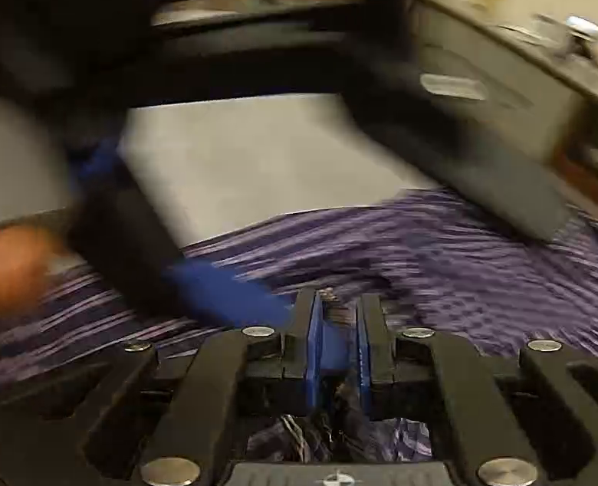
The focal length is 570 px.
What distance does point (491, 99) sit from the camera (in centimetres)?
161.7

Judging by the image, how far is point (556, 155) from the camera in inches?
60.19

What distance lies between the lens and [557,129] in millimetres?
1488

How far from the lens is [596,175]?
59.56 inches

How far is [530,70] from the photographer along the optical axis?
150.9 cm

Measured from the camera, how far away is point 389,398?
9.3cm

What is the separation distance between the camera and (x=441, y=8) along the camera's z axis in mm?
1689

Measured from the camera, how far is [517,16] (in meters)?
1.841

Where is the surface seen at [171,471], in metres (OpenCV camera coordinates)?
(-0.015, 0.027, 0.063)

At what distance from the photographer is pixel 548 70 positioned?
1472mm
